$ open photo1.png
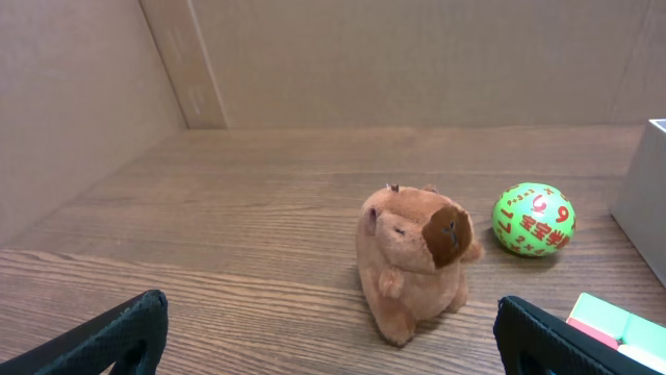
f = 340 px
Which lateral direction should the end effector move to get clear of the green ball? left
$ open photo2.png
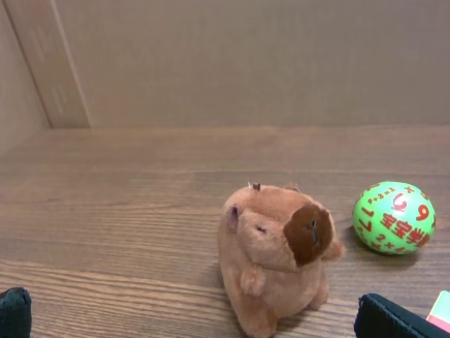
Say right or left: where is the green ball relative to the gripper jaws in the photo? right
